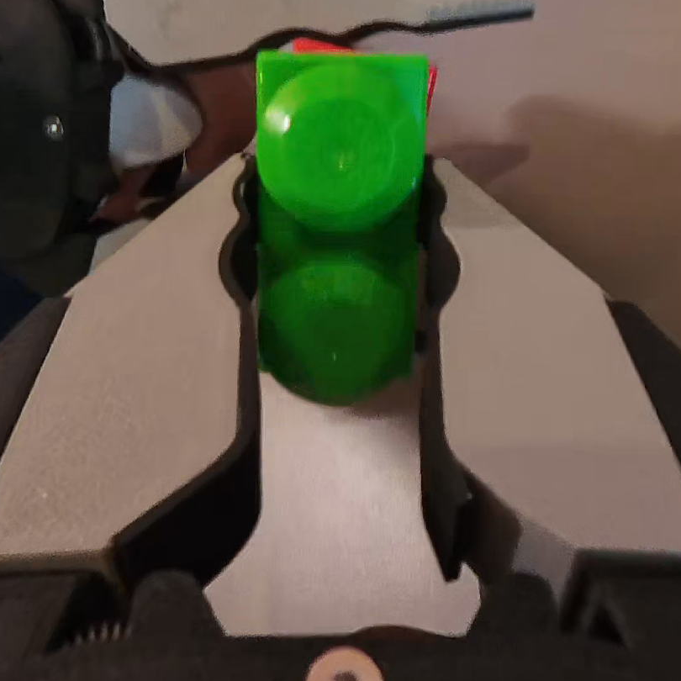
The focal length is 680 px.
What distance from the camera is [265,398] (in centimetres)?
23.3

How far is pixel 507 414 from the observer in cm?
7.9

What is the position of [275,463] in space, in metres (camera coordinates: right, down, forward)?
(-0.020, 0.035, 0.221)

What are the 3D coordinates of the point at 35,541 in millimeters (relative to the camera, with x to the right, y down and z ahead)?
(-29, 18, 68)

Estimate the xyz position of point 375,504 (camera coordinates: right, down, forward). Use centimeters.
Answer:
(1.0, 4.2, 19.5)

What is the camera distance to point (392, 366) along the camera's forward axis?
0.386 feet

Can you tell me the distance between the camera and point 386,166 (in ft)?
0.334

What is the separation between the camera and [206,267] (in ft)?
0.325

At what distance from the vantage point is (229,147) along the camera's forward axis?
212mm

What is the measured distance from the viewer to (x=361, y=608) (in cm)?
18.8

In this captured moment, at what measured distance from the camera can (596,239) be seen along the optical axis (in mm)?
180

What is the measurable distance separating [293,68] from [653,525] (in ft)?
0.273

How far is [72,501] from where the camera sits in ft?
0.233
